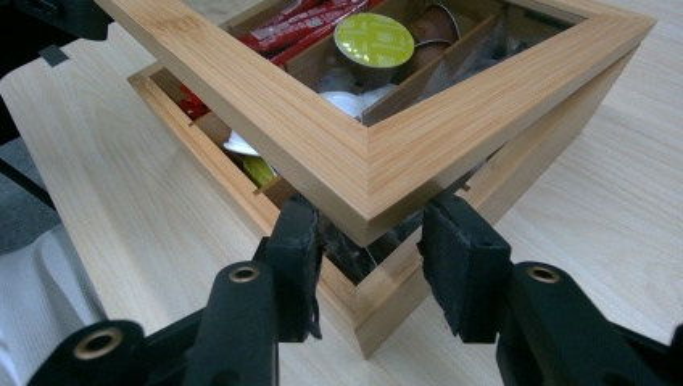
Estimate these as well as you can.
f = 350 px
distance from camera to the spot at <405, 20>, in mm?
around 275mm
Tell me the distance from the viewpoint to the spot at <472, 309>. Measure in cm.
around 7.3cm
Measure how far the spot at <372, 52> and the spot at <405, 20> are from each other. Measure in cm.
around 7.7cm
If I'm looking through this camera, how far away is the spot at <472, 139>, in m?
around 0.097m
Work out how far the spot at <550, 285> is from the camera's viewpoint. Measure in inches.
around 2.5in
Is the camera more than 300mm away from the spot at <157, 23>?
nope
